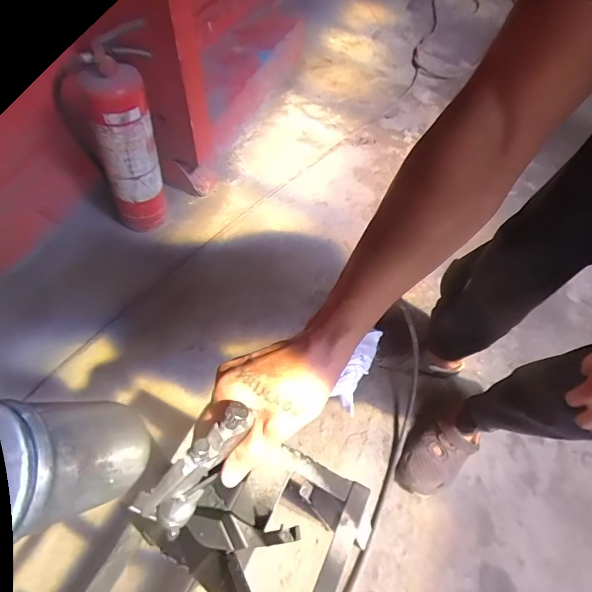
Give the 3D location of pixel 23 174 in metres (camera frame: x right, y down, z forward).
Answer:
(-0.676, -0.302, 0.937)

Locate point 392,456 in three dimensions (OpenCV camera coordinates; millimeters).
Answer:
(217, 362, 852)

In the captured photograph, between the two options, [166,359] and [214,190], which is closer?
[166,359]

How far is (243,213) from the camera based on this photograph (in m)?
1.16

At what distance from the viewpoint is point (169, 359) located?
901 millimetres

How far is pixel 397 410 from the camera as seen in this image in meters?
0.90

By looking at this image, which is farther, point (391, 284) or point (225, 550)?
point (225, 550)

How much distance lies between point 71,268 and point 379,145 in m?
1.11

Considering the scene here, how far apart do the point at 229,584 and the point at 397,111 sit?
5.225ft

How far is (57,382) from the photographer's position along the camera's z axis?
0.86 metres

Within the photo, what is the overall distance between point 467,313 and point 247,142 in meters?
0.99

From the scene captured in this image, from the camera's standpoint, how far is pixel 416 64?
1.70m

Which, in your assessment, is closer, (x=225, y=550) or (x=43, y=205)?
(x=225, y=550)

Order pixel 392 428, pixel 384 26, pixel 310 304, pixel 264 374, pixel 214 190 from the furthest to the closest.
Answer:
pixel 384 26 > pixel 214 190 > pixel 310 304 > pixel 392 428 > pixel 264 374

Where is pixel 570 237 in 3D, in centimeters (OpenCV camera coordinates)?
(39.0, -8.2, 53.5)

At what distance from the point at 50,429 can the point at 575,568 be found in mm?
1028

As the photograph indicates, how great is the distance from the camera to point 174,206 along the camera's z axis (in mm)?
1143

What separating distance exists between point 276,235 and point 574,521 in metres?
1.00

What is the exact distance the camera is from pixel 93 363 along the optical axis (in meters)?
0.88

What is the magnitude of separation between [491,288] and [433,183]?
0.37 meters

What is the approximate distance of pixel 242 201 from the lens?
1183 mm

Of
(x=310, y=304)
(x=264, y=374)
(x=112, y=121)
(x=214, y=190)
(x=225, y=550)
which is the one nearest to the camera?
(x=264, y=374)

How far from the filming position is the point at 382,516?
0.80m
